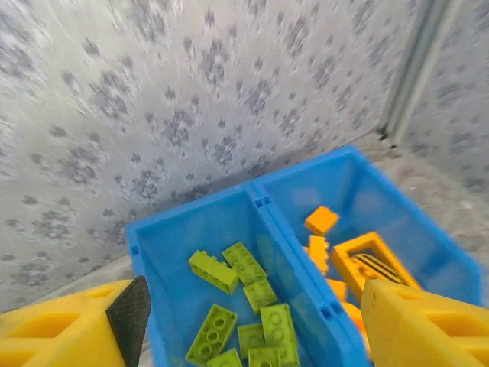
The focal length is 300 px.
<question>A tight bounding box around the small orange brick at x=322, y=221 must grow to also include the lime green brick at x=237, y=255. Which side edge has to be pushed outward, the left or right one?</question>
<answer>Left</answer>
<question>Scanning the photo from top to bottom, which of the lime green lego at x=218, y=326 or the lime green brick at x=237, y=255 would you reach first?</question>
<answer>The lime green brick</answer>
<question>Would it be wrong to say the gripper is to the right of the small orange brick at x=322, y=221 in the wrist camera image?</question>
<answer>Yes</answer>
